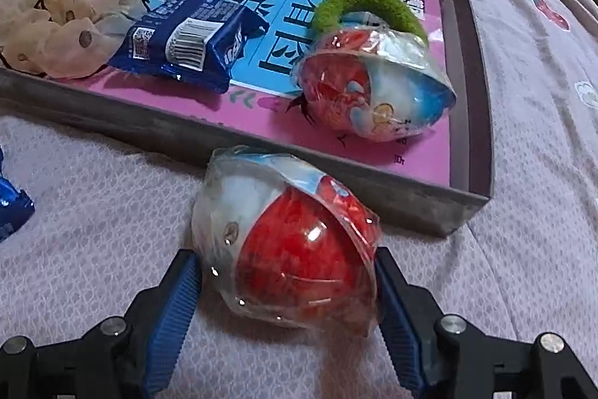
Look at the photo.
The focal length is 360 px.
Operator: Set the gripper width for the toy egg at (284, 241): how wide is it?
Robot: about 5.5 centimeters
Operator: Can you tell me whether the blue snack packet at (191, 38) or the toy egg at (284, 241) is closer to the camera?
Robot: the toy egg
